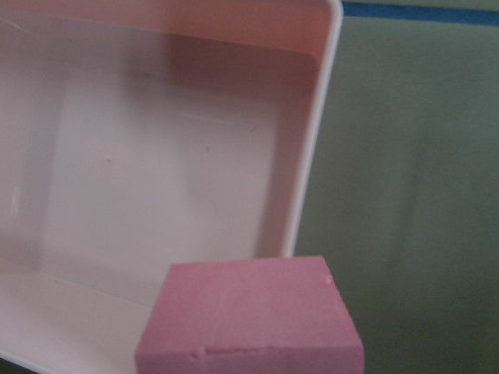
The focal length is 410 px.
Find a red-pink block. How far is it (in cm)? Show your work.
Pixel: (258, 316)
Endpoints: (152, 315), (348, 315)
Size in pixels = 348 - 152 = 196 px
Physical size ≈ 6.2 cm
Distance from the camera = focal length × physical size / size in pixels = 410 × 6.2 / 196 = 13.0 cm
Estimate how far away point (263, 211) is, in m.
0.307
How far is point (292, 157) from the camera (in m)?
0.302
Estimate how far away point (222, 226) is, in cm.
31.5
